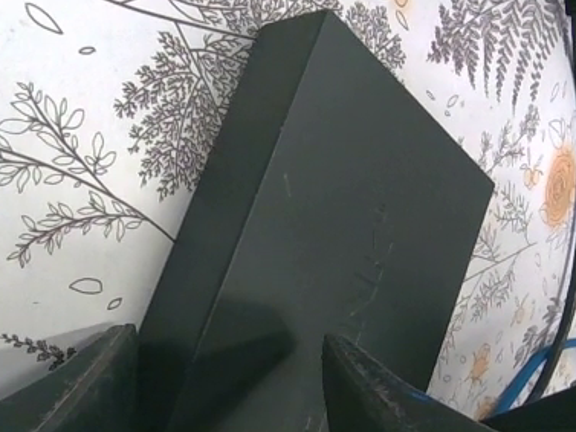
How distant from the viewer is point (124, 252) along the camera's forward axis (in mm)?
145

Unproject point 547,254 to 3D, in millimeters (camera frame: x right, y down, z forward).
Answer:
(150, 23, 358)

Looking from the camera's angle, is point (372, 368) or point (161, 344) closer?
point (372, 368)

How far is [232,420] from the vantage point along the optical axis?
0.140 meters

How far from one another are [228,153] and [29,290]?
0.059 m

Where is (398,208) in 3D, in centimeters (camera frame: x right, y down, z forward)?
(3.2, -0.2, 18.3)

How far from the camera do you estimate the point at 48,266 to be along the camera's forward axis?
5.12 inches

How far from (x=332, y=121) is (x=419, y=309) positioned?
7.4 centimetres

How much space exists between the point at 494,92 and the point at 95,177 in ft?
0.668

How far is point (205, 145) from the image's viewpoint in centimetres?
16.1

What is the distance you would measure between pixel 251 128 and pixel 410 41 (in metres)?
0.100

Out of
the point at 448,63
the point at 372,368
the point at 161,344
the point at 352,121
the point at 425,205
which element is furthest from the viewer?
the point at 448,63

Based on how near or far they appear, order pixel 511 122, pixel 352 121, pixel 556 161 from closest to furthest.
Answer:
pixel 352 121 < pixel 511 122 < pixel 556 161

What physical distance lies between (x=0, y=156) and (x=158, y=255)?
47 mm

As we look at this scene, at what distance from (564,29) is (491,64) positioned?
8.4 centimetres

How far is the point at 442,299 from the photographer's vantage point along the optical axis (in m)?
0.207

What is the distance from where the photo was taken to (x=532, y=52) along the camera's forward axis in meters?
0.307

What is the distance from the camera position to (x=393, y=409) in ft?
0.303

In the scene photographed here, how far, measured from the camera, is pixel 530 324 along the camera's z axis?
35.5 cm

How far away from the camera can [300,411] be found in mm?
159

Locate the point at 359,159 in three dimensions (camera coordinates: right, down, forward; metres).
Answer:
(0.019, -0.015, 0.168)

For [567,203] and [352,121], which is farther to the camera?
[567,203]

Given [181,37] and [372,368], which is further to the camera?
[181,37]
